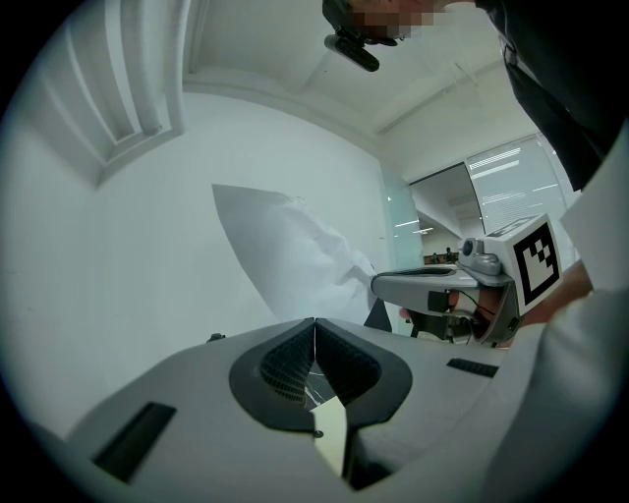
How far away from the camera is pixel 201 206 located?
73.2cm

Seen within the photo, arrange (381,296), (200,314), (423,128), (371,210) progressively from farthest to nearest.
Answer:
(423,128)
(371,210)
(200,314)
(381,296)

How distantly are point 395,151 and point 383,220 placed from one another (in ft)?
5.501

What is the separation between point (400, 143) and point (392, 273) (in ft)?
10.064

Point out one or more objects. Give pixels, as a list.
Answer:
- sheet (286, 246)

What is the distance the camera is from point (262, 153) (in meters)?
0.976

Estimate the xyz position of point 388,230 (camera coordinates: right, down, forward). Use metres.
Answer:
(0.847, -0.214, 1.634)

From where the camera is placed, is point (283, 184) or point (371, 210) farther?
point (371, 210)

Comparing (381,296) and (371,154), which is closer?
(381,296)

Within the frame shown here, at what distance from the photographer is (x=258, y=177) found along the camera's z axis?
3.083 ft

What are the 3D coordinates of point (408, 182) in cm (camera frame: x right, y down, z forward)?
(154.9, -112.3, 215.1)

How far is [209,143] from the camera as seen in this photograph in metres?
0.775

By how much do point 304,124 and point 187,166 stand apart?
115.4cm

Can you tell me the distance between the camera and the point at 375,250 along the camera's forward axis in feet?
4.792

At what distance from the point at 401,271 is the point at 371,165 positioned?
2.003 m

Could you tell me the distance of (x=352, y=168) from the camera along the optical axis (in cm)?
147.7

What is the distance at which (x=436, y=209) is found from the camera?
3.449m

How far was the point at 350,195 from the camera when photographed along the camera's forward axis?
4.540ft
